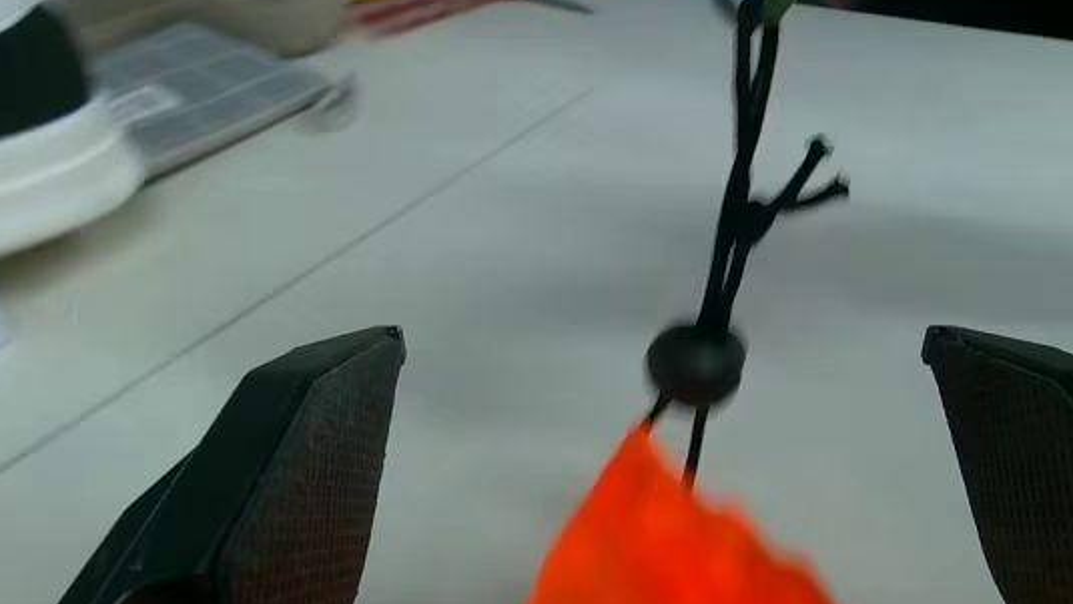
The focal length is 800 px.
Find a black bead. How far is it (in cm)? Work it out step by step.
Location: (694, 364)
Opposite edges: (646, 358), (741, 374)
Span in the image = √((741 - 646)² + (374 - 358)²) = 96 px
Real span ≈ 1.7 cm
Distance = focal length · real span / span in the image = 800 · 1.7 / 96 = 14.2 cm
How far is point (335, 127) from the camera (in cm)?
44.8
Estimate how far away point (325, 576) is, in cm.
7.3
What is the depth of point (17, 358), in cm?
27.8
